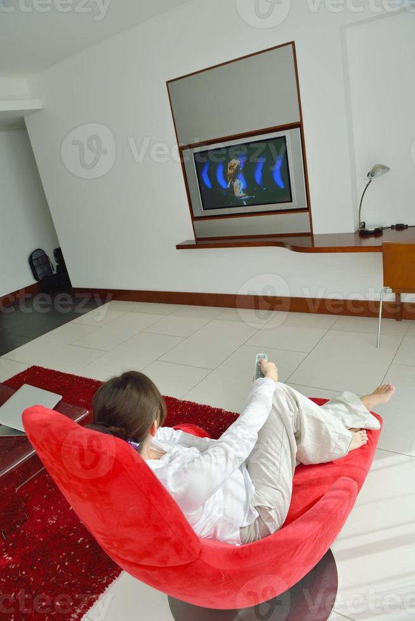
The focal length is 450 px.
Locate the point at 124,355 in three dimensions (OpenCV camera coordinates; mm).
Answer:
(-690, 373, 3729)

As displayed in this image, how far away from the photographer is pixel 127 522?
100 cm

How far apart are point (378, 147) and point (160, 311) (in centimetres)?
254

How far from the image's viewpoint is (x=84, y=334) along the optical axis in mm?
4375

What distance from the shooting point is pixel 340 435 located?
5.29ft

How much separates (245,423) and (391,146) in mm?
2713

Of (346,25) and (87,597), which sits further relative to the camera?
(346,25)

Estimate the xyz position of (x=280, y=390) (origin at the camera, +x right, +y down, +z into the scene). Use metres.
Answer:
(0.26, 0.28, 1.58)

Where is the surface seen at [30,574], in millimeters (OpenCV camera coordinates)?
(-706, 1056, 1787)

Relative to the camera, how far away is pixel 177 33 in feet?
12.1

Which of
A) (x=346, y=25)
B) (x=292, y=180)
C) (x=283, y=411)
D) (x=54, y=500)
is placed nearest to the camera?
(x=283, y=411)

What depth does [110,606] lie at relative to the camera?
5.33 ft

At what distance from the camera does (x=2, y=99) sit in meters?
4.66

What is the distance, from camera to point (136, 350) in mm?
3787

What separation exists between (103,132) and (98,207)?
808 millimetres

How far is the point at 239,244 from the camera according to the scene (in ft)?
12.8

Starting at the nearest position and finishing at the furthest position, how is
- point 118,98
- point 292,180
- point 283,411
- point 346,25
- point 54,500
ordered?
point 283,411 < point 54,500 < point 346,25 < point 292,180 < point 118,98

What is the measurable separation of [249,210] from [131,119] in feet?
4.84

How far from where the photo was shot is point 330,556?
165 centimetres

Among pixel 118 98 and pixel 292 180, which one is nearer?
pixel 292 180

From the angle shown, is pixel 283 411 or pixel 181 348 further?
pixel 181 348

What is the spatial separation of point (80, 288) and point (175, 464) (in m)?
4.75

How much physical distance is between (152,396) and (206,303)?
10.9 feet
